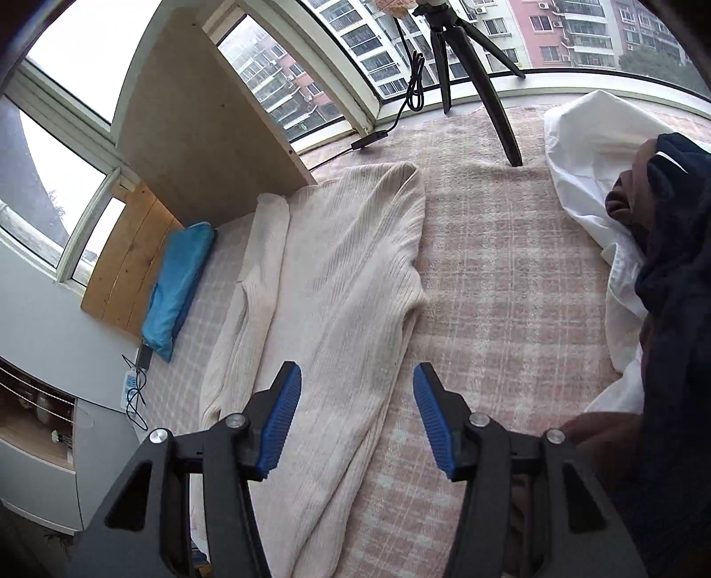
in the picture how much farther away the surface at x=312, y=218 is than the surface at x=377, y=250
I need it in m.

0.095 m

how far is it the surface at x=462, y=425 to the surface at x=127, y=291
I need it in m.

0.896 m

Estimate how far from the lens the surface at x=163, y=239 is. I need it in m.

0.682 m

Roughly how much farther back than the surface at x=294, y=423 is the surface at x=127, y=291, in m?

0.368 m

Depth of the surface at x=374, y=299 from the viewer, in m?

0.252 m

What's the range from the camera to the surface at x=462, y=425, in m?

0.073 m

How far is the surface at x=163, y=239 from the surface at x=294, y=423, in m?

0.757 m

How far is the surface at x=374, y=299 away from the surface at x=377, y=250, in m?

0.055 m

